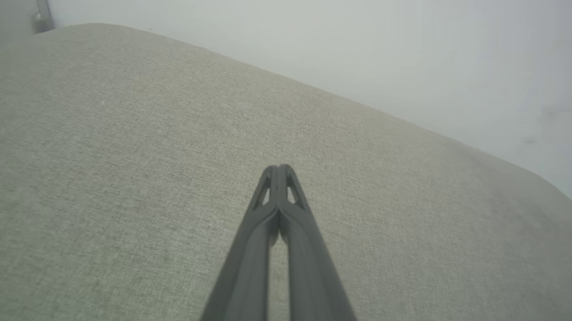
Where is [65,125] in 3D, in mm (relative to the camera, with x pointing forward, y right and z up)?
(209, -196, 31)

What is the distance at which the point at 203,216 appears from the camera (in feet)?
0.619

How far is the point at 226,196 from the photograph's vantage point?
20.6cm

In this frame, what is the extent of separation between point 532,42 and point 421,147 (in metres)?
0.471

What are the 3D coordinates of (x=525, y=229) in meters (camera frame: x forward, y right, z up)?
(0.313, 0.329, -0.095)

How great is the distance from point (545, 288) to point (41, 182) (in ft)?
1.617

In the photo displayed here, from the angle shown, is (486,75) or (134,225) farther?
(486,75)

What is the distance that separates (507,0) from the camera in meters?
0.484

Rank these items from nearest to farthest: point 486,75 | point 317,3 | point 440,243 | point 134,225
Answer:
point 134,225 < point 440,243 < point 317,3 < point 486,75

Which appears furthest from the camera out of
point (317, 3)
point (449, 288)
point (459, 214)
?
point (317, 3)

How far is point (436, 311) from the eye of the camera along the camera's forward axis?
0.198 meters

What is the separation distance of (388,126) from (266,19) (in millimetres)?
382

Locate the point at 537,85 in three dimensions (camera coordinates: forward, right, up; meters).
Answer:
(0.587, 0.665, 0.198)

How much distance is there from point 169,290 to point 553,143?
1051 millimetres

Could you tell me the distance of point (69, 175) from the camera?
17.9 cm

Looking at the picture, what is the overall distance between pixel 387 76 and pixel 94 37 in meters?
0.615

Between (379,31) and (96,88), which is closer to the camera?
(96,88)

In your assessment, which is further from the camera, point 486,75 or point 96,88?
point 486,75

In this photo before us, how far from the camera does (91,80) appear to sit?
10.35 inches

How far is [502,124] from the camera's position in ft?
2.184

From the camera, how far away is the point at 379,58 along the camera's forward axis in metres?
0.588

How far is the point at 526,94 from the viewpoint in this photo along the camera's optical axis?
60.6 cm

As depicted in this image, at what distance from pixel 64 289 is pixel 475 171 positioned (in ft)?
1.708
